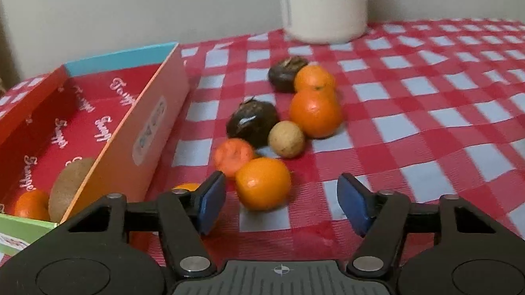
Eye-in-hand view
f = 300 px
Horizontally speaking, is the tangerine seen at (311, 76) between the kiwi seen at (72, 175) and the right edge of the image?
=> yes
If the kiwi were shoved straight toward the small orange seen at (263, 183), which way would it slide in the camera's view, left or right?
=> right
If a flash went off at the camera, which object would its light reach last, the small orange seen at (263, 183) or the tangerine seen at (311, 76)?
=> the tangerine
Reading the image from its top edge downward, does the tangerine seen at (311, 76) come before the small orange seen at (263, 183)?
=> yes
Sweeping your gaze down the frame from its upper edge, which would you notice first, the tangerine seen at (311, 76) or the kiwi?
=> the tangerine
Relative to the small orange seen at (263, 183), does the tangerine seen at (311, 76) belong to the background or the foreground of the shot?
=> the background
